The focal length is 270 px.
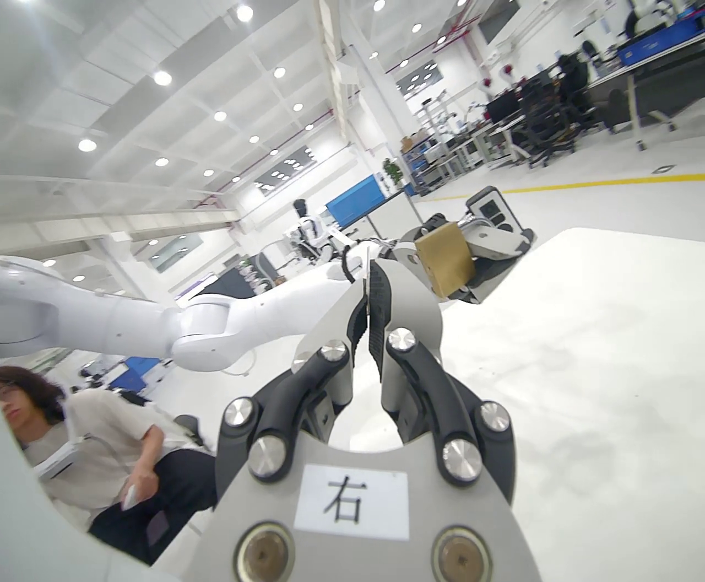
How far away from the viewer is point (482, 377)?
1.233 feet

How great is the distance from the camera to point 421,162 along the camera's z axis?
5272 millimetres

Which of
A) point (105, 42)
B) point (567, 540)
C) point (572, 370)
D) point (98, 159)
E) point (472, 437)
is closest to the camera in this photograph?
point (472, 437)

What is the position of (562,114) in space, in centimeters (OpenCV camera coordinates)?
(250.2, -196.0, 309.8)

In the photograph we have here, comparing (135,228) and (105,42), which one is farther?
(135,228)

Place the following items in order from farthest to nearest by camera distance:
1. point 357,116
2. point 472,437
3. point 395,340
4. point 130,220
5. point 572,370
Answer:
point 357,116
point 130,220
point 572,370
point 395,340
point 472,437

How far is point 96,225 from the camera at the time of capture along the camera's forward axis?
12.178 feet

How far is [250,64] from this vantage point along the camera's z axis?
3.743m

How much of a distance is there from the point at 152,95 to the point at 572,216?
4811 mm

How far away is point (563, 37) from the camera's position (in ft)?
13.543

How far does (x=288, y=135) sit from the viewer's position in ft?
19.536

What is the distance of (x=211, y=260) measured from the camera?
5642 millimetres

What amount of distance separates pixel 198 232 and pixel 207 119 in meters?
2.392

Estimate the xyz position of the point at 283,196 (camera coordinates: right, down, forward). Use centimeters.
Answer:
(-169.4, -179.0, 598.8)

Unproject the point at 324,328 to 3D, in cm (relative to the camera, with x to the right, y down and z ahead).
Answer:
(-1.2, 1.9, 9.4)

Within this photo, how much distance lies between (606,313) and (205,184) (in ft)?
21.712

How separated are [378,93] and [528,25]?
3.090 metres

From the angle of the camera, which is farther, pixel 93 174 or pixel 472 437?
pixel 93 174

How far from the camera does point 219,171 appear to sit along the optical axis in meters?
5.489

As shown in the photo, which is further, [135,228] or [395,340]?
[135,228]

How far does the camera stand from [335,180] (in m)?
6.147

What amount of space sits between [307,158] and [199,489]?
6347 mm

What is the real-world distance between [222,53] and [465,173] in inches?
183.97
